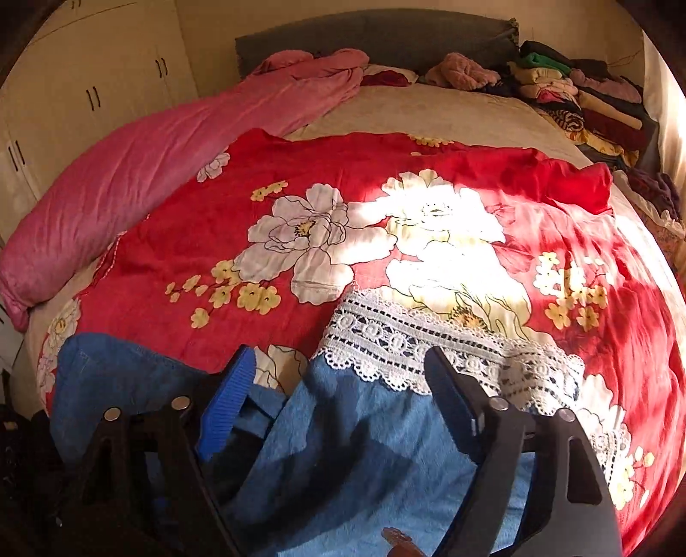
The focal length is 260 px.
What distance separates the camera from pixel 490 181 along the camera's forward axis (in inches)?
12.03

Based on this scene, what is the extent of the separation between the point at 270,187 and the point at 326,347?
233 mm

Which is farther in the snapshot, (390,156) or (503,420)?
(390,156)

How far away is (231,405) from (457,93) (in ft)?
4.65

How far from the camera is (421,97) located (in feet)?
2.83

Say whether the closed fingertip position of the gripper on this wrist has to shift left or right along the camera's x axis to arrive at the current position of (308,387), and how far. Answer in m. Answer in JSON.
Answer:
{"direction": "left", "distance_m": 0.020}

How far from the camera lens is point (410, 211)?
27.6 centimetres

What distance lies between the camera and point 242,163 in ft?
1.62

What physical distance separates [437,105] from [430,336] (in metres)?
0.92

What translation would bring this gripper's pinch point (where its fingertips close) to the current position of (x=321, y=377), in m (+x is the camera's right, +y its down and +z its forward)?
(-0.012, 0.021, 0.020)

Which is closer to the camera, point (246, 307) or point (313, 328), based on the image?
point (313, 328)

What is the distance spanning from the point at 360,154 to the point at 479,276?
0.26 m

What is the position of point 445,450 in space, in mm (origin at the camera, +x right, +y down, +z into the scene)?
(56, 91, 112)

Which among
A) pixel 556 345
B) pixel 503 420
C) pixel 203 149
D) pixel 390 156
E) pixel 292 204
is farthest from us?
pixel 203 149

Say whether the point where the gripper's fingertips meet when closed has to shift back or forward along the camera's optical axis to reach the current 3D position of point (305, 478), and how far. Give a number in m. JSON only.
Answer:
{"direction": "back", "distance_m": 0.025}

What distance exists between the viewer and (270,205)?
0.31 meters

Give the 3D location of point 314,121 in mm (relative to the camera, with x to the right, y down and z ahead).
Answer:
(-80, -496, 702)

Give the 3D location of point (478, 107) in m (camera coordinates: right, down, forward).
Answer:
(0.526, -0.663, 0.738)

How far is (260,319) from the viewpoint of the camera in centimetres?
21.1

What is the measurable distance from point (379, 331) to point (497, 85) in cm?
161.9

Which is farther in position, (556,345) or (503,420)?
(556,345)

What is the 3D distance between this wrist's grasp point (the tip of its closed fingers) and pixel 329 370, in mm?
31

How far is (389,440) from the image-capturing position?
0.12m

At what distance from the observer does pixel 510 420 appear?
6.0 cm

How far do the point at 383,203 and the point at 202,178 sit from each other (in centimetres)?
40.3

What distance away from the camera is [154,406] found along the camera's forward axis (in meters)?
0.15

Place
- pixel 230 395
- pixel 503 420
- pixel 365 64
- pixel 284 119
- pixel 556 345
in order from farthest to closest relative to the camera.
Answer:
pixel 365 64 → pixel 284 119 → pixel 556 345 → pixel 230 395 → pixel 503 420
